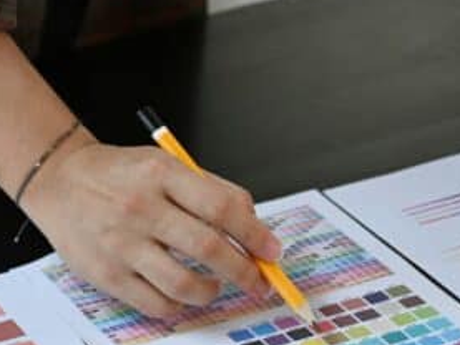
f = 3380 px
Query: I'd like the distance from the camera to the orange pen at pixel x=193, y=166. Answer in metres. No need to be exact. Answer in a sentence.
Result: I'd say 2.2 metres.
